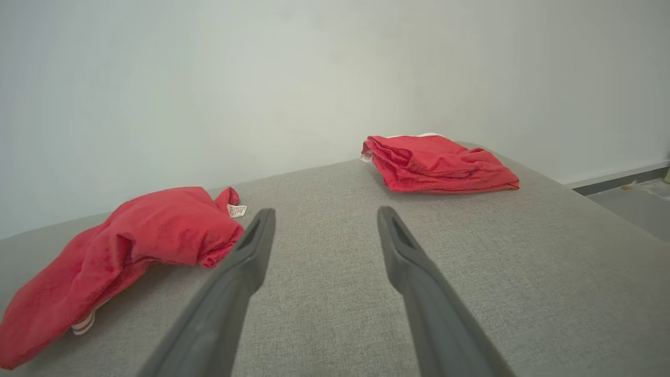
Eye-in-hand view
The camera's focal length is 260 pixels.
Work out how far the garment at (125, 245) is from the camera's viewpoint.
22.1 cm.
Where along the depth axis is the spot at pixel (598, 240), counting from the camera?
The camera is 23.4 cm from the spot at pixel (598, 240).
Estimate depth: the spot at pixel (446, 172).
Estimated at 29.8 cm.
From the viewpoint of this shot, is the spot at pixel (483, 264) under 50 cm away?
yes
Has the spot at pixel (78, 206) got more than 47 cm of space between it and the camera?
yes
